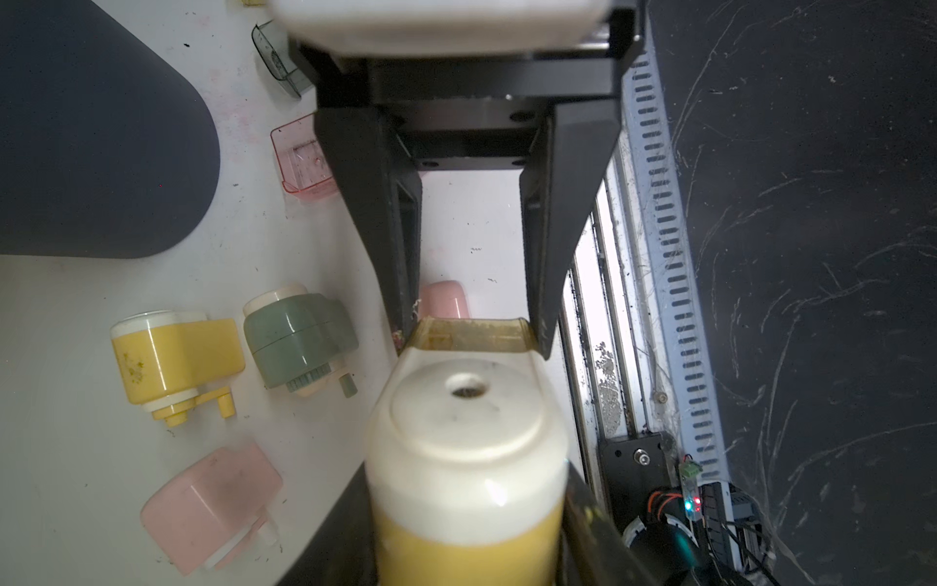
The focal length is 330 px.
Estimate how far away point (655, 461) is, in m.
0.305
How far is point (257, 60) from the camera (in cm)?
32.7
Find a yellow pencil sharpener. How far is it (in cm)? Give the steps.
Location: (177, 350)
Edge pixels: (171, 311), (188, 411)
Size in pixels = sqrt((188 - 171)^2 + (411 - 311)^2) = 101 px
Actual size ≈ 7.7 cm
Distance = focal length * actual size / size in pixels = 330 * 7.7 / 101 = 25.2 cm
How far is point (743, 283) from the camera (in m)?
0.310
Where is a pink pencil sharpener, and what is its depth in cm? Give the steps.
Location: (203, 517)
Edge pixels: (189, 467), (243, 549)
Size in pixels = sqrt((243 - 189)^2 + (549 - 467)^2) = 98 px
Actual size ≈ 7.7 cm
Distance = focal length * actual size / size in pixels = 330 * 7.7 / 98 = 25.9 cm
